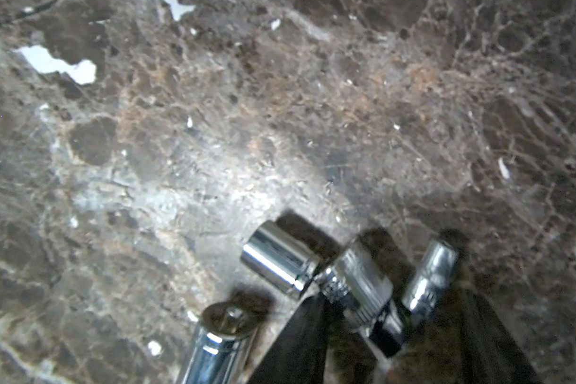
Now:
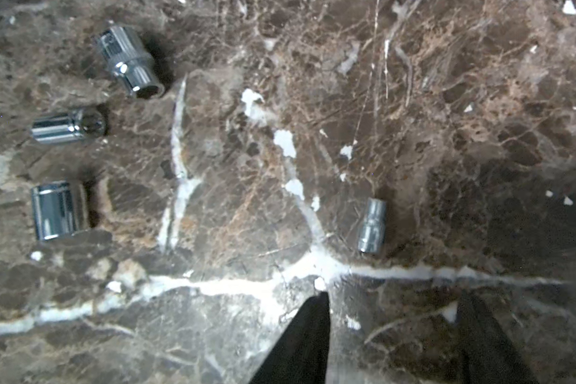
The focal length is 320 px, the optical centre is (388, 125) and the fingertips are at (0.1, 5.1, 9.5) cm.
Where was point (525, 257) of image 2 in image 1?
out of view
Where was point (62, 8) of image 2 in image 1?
[345, 58]
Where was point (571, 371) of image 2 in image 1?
out of view
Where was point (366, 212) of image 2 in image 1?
out of view
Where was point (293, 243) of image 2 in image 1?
out of view
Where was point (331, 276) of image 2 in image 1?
out of view
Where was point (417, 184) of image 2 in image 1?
out of view
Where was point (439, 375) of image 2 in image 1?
out of view
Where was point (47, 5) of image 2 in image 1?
[328, 38]
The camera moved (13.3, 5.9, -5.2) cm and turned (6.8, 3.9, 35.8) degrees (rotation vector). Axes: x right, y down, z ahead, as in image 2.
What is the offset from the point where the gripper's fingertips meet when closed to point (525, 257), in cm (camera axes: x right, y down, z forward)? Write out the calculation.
In image 1: out of view, so can't triangulate
Depth ≈ 13.2 cm
Right of the camera ≈ 5.6 cm
Down from the camera ≈ 5.1 cm
From the fingertips = (right, down, depth) − fingertips = (5.6, 5.1, 13.2) − (0.1, 5.1, 9.5) = (5.5, 0.0, 3.7) cm
Is that point where the fingertips would close? no
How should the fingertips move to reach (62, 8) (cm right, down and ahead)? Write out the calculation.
In image 1: (345, 58)
Lens distortion: small
With the camera's turn undone = (345, 58) rotated by (-6.8, -3.9, -35.8) degrees = (305, 138)
Shift in x = 305 − 62 = 243 px
Pixels from centre = 305 − 388 = -83 px
Depth = (focal length × move right − pixels from centre × move ahead) / shift = (320 × 13.3 − (-83) × (-5.2)) / 243 = (4256 − 431.6) / 243 = 3824.4 / 243 = 15.7 cm
Right of the camera ≈ -16.1 cm
Down from the camera ≈ -5.4 cm
From the fingertips = (right, down, depth) − fingertips = (-16.1, -5.4, 15.7) − (0.1, 5.1, 9.5) = (-16.2, -10.5, 6.2) cm
Is that point where the fingertips would close? no
